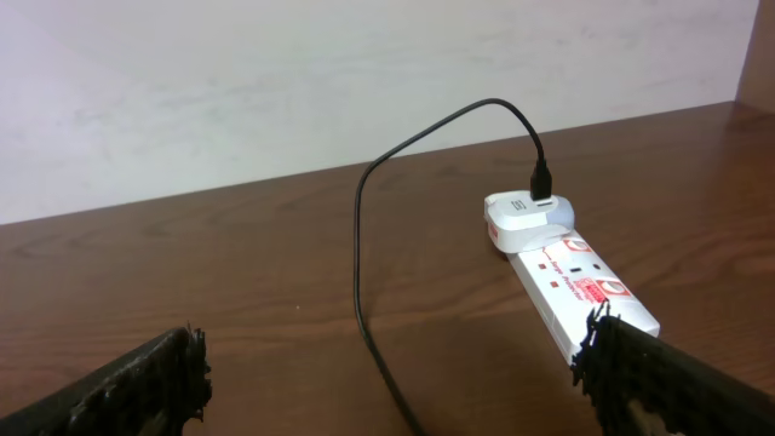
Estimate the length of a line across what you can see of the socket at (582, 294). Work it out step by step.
True size ≈ 6.7 cm
Endpoints: (542, 318), (615, 276)
Size in the image = √((615 − 542)² + (318 − 276)²) = 84 px
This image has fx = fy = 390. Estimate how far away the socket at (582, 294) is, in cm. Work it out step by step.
Distance = focal length × true size / size in the image = 390 × 6.7 / 84 = 31.1 cm
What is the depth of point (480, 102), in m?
0.57
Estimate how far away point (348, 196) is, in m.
0.53
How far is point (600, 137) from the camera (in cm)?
56.6
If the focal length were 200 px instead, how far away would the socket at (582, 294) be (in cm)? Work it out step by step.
Distance = focal length × true size / size in the image = 200 × 6.7 / 84 = 16.0 cm
